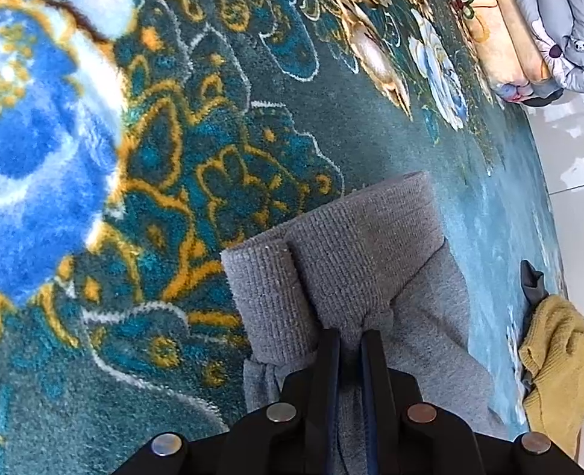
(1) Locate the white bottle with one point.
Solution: Not in this picture
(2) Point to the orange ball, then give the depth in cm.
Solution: Orange ball not found
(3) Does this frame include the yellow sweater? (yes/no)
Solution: Yes
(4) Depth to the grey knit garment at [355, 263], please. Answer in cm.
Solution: 13.2
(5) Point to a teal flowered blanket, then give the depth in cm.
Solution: [194, 58], 14.3 centimetres
